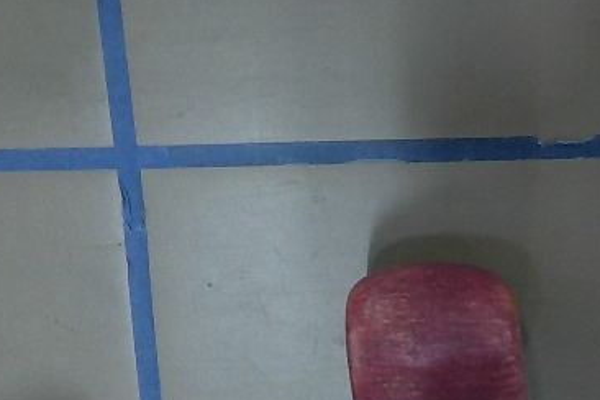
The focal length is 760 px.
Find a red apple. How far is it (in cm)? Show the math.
Location: (435, 353)
Edges: (351, 373), (522, 352)
Apparent size = √((522 - 351)² + (373 - 352)²) = 172 px
True size ≈ 6.2 cm
Distance = focal length × true size / apparent size = 760 × 6.2 / 172 = 27.4 cm
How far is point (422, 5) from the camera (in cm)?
31.3
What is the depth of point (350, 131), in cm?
32.4
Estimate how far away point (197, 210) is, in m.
0.333
